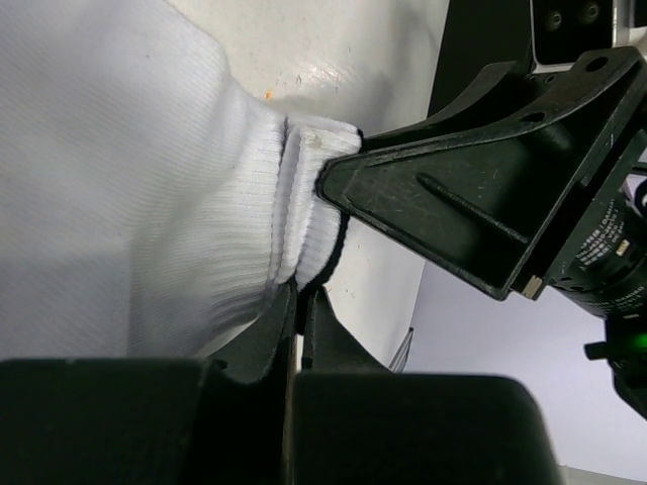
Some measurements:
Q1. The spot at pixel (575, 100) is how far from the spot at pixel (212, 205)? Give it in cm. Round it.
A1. roughly 13 cm

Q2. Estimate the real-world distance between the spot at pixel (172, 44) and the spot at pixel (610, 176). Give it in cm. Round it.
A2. roughly 15 cm

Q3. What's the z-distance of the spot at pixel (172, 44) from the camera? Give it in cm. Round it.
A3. roughly 9 cm

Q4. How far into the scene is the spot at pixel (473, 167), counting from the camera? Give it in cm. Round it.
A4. roughly 14 cm

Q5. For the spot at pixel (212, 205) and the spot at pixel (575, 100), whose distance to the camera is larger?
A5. the spot at pixel (575, 100)

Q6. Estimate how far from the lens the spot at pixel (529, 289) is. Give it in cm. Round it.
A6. roughly 15 cm

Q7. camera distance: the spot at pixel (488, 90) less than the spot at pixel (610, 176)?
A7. no

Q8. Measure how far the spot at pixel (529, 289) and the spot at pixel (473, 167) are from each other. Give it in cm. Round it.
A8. roughly 5 cm

